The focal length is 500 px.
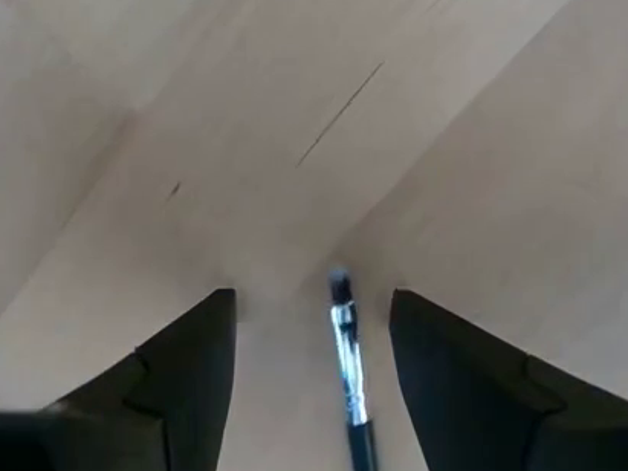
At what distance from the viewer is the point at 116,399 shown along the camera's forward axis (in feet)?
0.195

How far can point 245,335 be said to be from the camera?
0.112 meters

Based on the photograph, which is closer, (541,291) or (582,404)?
(582,404)

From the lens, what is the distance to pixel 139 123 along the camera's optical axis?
9.5 centimetres

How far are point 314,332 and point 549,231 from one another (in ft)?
0.178

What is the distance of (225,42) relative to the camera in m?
0.091

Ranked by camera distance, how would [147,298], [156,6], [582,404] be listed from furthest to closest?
[147,298] > [156,6] > [582,404]

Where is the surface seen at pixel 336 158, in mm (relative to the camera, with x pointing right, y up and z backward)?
(4, 15, -100)

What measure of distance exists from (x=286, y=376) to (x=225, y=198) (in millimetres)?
45

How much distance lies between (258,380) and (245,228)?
0.124 ft

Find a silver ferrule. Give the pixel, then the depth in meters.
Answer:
(350, 369), 0.117 meters

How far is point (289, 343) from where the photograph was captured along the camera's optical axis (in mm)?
114

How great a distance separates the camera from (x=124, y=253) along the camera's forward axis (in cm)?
10.4

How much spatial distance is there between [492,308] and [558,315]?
1.5 centimetres

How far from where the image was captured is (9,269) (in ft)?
0.341

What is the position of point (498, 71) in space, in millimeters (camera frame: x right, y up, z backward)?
(34, 31, -96)

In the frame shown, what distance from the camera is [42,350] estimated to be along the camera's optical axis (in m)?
0.111

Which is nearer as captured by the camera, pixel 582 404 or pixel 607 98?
pixel 582 404
